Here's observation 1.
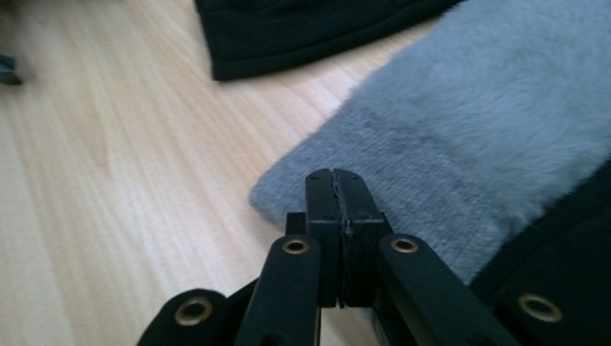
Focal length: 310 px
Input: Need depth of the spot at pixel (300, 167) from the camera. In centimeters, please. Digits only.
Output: 13.0
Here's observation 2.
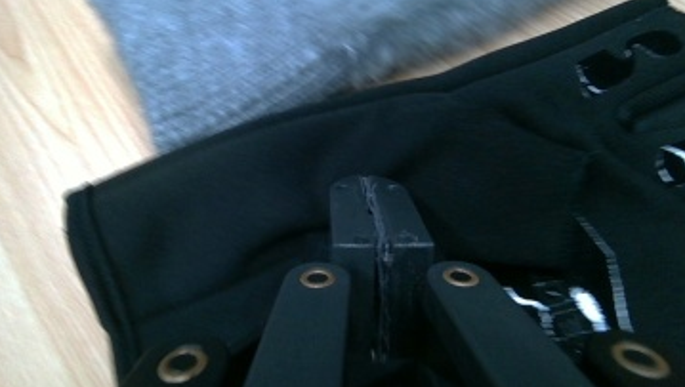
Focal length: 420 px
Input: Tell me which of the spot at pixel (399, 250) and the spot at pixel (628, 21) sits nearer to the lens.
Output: spot at pixel (399, 250)
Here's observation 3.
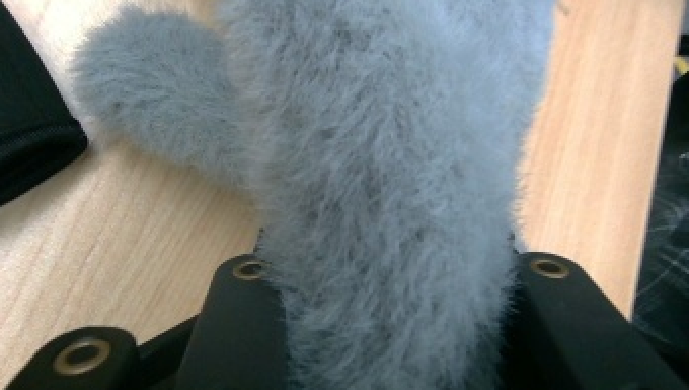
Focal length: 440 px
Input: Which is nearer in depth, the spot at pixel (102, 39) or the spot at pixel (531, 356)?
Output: spot at pixel (531, 356)
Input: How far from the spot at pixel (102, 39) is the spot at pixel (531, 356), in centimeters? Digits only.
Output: 12.3
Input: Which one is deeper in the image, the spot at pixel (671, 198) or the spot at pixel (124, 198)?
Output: spot at pixel (671, 198)
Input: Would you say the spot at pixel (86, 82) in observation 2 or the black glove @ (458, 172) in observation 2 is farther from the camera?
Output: spot at pixel (86, 82) in observation 2
